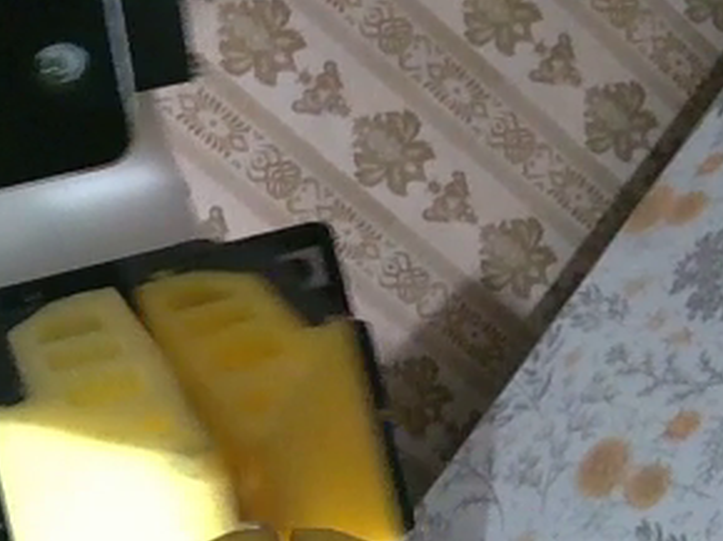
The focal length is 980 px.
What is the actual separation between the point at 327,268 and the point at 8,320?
0.245ft

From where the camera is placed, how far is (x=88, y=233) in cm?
19.6

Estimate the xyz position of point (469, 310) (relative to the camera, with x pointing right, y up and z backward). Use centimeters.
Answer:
(8.5, -3.1, -80.1)

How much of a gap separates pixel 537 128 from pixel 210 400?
0.701 m

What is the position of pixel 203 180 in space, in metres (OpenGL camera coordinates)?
(-0.120, 0.068, -0.722)

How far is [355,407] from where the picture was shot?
5.43 inches

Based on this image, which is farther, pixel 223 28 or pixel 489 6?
pixel 489 6

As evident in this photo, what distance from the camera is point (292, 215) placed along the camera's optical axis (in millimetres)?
747

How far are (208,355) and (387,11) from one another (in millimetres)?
646

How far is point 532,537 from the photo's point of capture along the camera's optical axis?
600 mm

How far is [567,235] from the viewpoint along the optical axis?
0.817 metres

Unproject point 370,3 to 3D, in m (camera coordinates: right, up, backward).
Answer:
(0.006, 0.205, -0.742)

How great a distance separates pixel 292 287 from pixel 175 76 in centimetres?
6.0

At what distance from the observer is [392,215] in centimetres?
77.1

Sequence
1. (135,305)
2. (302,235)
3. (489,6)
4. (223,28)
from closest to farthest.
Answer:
1. (135,305)
2. (302,235)
3. (223,28)
4. (489,6)

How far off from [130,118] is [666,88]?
72.0 centimetres

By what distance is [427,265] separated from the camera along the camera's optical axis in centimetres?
78.5

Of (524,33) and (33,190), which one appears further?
(524,33)

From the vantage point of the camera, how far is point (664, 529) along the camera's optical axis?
0.523 metres

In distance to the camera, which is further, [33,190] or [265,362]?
[33,190]

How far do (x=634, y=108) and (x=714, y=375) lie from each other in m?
0.321

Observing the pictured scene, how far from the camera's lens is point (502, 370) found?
2.676ft

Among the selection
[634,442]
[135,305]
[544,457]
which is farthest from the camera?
[544,457]
